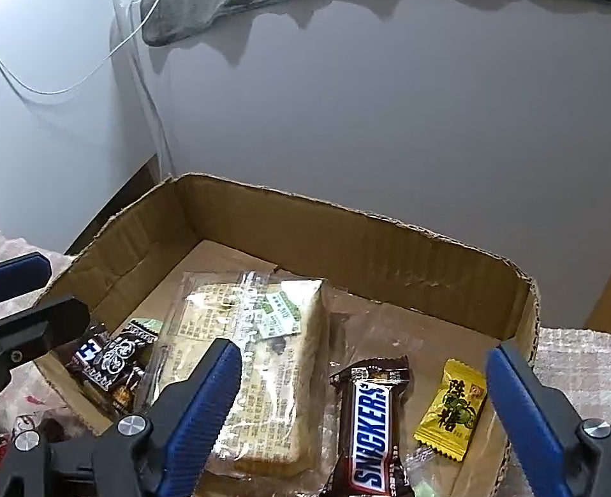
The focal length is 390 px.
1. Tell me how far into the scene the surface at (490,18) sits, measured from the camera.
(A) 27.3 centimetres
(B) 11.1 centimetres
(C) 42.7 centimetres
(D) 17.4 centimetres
C
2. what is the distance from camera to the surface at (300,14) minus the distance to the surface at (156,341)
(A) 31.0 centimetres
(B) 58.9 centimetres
A
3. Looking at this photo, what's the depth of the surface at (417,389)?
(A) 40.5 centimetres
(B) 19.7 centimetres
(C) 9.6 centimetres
B
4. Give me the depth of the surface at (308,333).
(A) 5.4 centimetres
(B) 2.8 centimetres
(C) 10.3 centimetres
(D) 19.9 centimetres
D
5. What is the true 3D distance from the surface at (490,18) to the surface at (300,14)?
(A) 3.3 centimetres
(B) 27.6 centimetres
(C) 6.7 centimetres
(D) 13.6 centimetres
B
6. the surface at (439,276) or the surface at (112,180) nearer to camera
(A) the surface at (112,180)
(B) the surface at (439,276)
B
